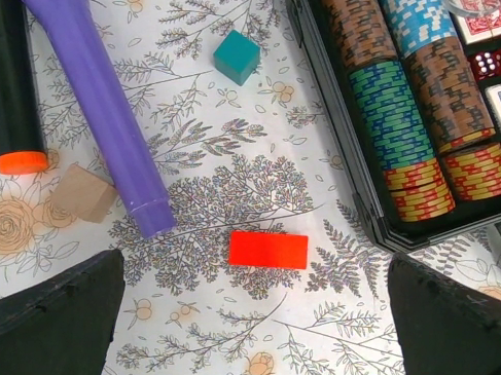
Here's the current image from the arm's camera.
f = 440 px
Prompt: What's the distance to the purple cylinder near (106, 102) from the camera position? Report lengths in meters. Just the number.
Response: 0.306

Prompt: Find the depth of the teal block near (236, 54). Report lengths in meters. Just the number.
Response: 0.316

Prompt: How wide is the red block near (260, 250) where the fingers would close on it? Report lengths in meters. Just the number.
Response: 0.023

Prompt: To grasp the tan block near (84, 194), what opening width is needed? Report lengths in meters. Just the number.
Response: 0.037

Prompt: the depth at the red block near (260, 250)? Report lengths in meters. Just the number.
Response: 0.309

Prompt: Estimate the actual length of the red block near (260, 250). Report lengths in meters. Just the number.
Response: 0.054

